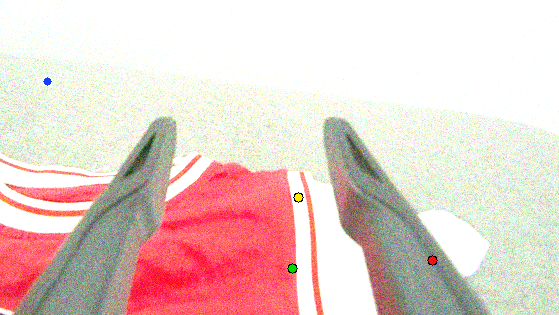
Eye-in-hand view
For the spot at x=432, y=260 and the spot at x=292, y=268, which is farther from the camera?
the spot at x=292, y=268

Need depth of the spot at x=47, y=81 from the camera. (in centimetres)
34.4 cm

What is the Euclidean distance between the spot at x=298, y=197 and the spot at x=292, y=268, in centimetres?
4.6 cm

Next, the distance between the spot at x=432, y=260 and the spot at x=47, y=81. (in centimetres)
38.8 cm

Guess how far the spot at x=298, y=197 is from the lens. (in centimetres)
23.5 cm

